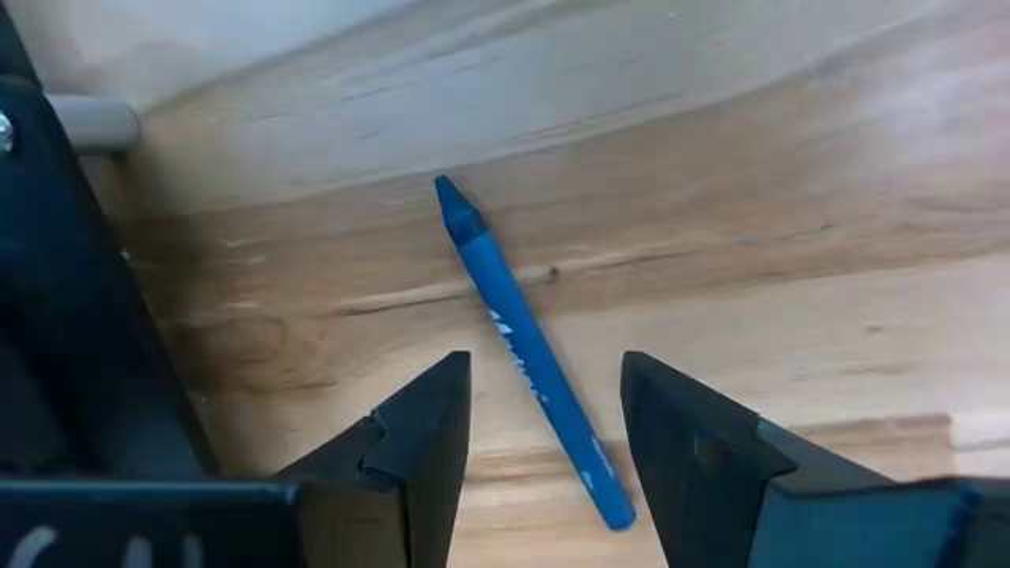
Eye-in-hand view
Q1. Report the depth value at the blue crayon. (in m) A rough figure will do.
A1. around 0.11 meters

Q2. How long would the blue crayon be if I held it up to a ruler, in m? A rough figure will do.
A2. around 0.09 meters

